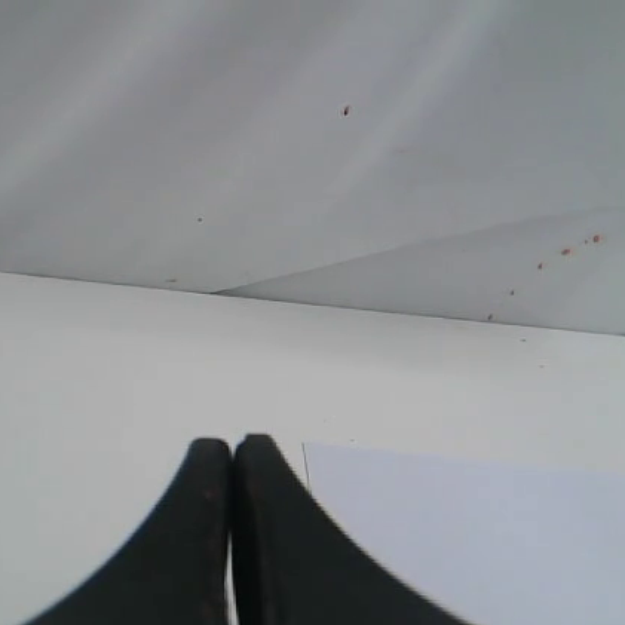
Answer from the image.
Along its own axes, the gripper should go toward the paper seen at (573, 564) by 20.1 cm to the right and 21.1 cm down.
The fingertips would draw even with the paper after a forward move of 25.3 cm.
